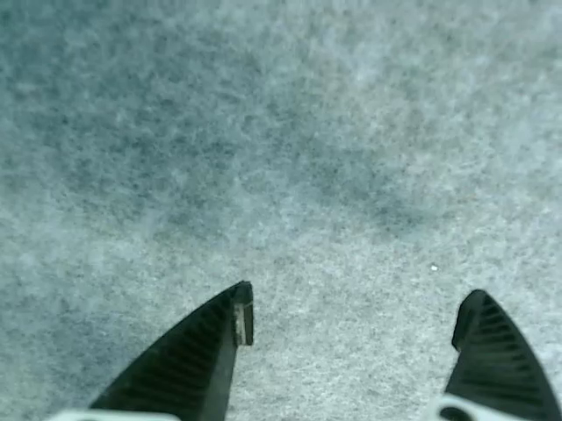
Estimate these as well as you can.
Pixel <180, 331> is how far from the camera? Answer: Roughly 96 mm
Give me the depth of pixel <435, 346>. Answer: Roughly 153 mm
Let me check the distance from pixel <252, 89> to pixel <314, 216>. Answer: Roughly 44 mm
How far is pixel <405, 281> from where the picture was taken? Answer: Roughly 142 mm
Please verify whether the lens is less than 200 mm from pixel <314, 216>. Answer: Yes
